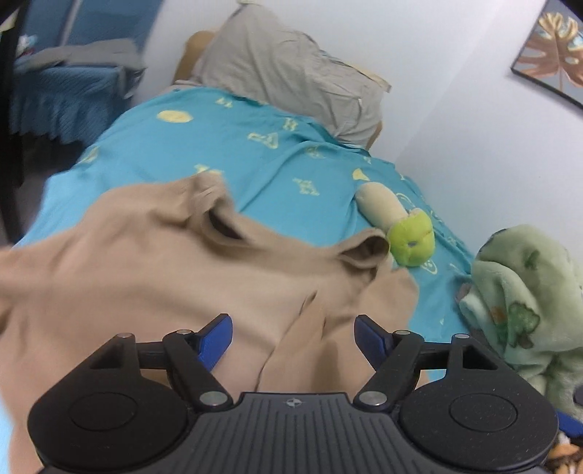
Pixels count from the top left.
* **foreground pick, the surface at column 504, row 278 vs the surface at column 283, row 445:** The surface at column 283, row 445.
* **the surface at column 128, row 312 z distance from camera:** 14 centimetres.
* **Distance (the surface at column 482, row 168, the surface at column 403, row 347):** 110 centimetres.
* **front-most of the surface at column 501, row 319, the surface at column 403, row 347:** The surface at column 403, row 347.
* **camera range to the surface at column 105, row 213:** 16 centimetres.
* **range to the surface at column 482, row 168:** 85 centimetres.
